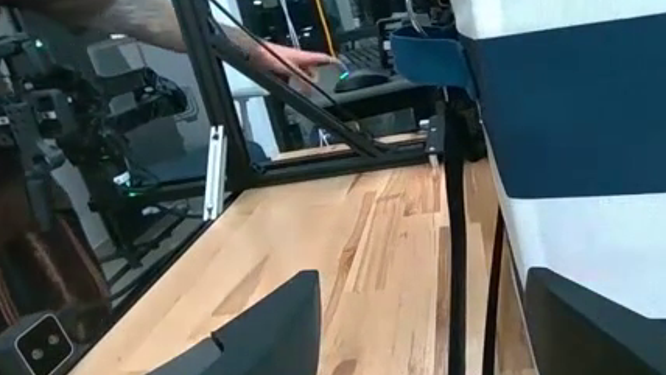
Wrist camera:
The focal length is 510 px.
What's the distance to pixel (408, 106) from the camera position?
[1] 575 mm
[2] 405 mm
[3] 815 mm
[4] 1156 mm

[4]

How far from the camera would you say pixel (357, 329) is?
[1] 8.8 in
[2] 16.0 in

[2]

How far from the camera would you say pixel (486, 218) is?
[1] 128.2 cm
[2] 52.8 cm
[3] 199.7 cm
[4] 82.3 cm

[2]

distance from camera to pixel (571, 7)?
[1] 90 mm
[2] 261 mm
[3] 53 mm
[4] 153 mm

[4]

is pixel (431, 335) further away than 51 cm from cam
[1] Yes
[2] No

[2]

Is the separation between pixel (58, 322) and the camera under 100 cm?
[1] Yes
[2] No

[1]

